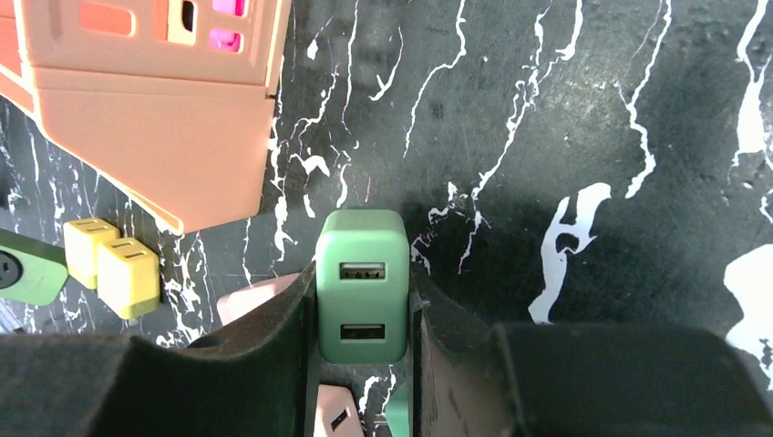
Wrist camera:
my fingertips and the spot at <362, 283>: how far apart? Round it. 4 centimetres, roughly.
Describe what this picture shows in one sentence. A dark gripper holds a small green block with two USB ports above a black marbled surface, with an orange plastic basket and other small colored objects nearby.
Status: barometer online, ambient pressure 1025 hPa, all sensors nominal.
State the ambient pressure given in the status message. The ambient pressure is 1025 hPa.
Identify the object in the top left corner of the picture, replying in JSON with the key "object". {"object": "orange plastic basket with holes"}
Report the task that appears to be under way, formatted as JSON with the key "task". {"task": "gripping a green block-shaped USB charger"}
